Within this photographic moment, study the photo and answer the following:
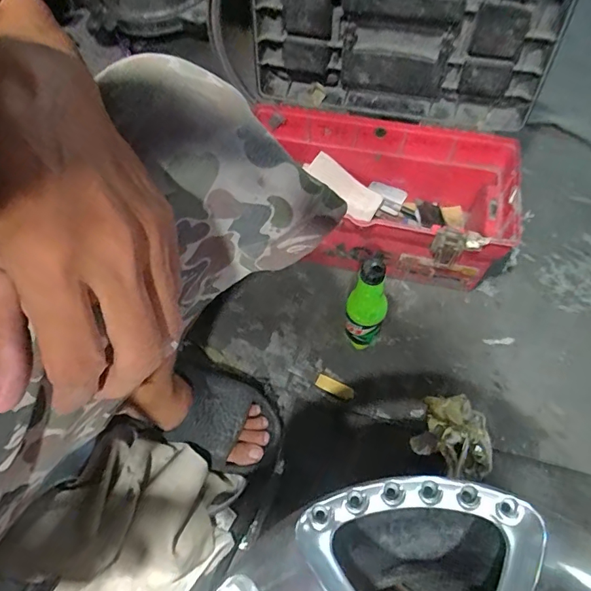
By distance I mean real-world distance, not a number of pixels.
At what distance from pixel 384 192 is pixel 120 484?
612mm

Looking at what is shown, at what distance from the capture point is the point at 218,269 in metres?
0.314

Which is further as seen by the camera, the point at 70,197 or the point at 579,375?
the point at 579,375

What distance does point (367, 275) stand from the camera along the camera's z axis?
0.531 meters

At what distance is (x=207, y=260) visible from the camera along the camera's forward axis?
0.302 metres

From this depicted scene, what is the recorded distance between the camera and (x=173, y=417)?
554mm

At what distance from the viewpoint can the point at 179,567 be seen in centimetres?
52.6

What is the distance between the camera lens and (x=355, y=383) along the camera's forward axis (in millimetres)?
665

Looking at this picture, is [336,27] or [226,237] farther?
[336,27]

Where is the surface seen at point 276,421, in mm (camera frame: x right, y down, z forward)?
(-26, 175, 627)

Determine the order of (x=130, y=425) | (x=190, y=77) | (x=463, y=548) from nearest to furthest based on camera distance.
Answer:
(x=190, y=77) < (x=463, y=548) < (x=130, y=425)

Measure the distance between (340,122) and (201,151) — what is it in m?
0.544

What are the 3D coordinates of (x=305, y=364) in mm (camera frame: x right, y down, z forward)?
(15, 106, 688)

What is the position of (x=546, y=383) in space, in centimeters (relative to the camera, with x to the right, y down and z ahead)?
(37.0, 12.9, 64.8)

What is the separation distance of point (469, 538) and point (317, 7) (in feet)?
2.265

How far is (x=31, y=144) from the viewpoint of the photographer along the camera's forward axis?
16.8cm

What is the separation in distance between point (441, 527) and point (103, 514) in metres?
0.374

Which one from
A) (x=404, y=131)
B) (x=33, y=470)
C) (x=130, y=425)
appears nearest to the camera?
(x=33, y=470)

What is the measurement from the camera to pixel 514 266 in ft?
2.427

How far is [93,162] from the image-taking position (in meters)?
0.180

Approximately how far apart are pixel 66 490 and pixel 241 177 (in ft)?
1.563

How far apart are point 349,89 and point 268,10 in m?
0.170

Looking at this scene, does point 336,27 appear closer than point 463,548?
No
